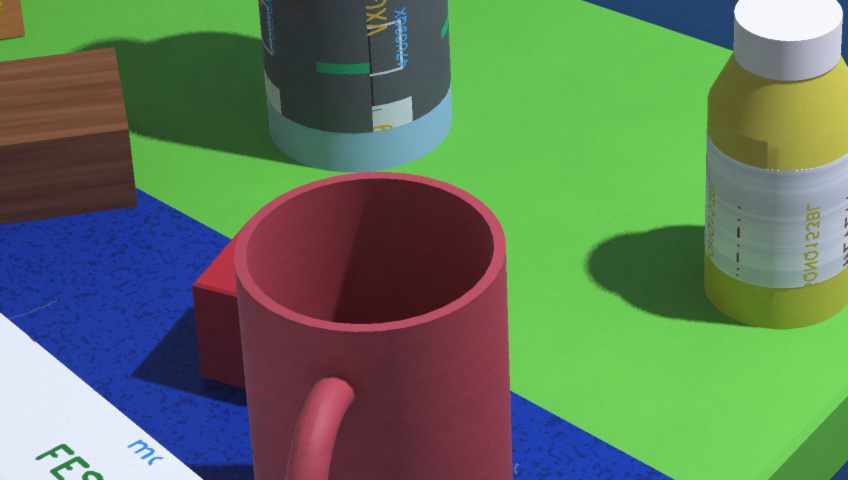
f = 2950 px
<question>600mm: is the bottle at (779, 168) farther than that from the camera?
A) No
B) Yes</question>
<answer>B</answer>
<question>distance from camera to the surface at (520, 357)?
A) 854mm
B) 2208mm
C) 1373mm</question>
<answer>A</answer>
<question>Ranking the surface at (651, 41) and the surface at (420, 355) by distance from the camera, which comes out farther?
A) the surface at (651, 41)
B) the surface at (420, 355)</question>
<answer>A</answer>
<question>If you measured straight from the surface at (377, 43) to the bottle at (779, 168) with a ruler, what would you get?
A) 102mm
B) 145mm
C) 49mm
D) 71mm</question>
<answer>B</answer>
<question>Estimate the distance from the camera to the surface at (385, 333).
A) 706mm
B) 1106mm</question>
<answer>A</answer>
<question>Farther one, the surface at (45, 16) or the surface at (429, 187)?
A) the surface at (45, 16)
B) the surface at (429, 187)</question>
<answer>A</answer>
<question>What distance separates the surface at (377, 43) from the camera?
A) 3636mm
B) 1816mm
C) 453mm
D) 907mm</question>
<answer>D</answer>
